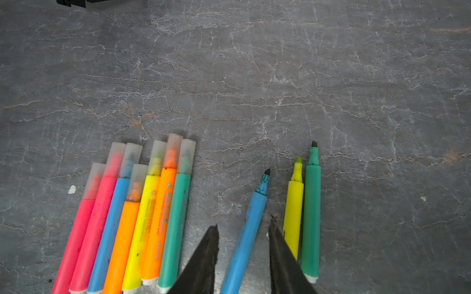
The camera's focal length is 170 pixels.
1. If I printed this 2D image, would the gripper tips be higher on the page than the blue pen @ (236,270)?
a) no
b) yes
b
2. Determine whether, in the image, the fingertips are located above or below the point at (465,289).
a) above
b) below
a
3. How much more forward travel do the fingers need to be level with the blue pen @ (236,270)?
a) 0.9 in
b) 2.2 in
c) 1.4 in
a
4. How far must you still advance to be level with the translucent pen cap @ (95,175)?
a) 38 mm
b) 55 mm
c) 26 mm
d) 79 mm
d
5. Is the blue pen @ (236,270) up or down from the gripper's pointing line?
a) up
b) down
b
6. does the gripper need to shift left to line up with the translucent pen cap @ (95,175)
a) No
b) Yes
b
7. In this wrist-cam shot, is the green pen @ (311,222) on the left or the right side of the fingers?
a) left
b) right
b
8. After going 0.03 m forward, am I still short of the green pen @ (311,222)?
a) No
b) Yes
b
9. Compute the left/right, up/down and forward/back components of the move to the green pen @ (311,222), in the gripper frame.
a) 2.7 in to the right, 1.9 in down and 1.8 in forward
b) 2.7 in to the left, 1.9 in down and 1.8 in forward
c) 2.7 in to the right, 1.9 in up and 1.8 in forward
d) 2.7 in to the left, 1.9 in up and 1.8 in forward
a
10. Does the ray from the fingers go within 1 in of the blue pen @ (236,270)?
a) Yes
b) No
b
